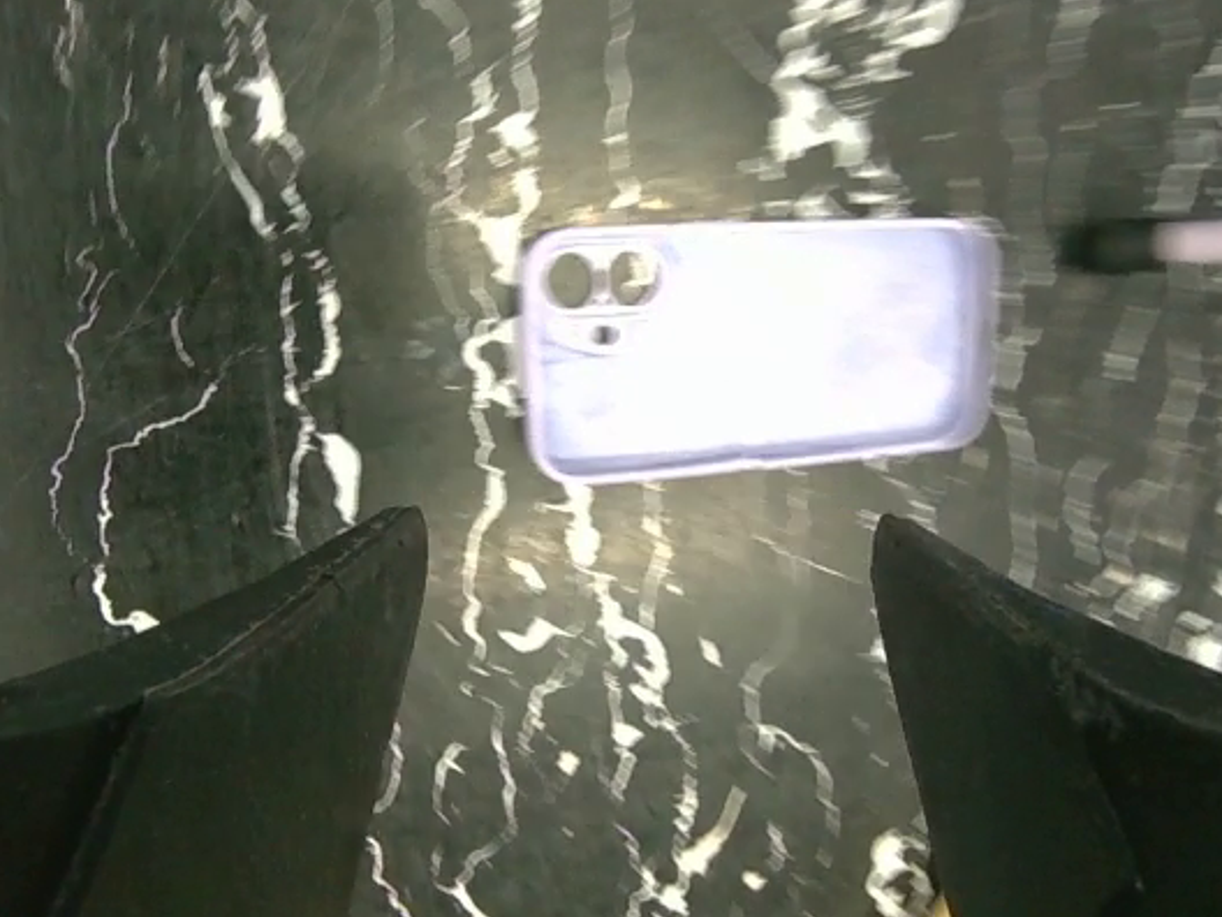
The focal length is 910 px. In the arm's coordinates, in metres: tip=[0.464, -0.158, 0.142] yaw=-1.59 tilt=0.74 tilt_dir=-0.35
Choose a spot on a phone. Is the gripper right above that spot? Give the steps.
Phone: at (725, 346)
Going straight down, the gripper lands at: (527, 406)
Error right in the image ≈ 0.062 m
Error up in the image ≈ 0.016 m
Image right, in the arm's axes = (cos(yaw), sin(yaw)) = (cos(-1.59), sin(-1.59)) = (-0.019, -1.000)
Image up, in the arm's axes = (-sin(yaw), cos(yaw)) = (1.000, -0.019)
Move = error right · image right + error up · image up = 0.062 · (-0.019, -1.000) + 0.016 · (1.000, -0.019) = (0.015, -0.062) m
Target = tip + move = (0.464, -0.158) + (0.015, -0.062) = (0.479, -0.220) m
Distance to move = √(0.015² + (-0.062)²) = 0.064 m
Lined up (within 0.02 m)? 0.064 ≥ 0.02, so no
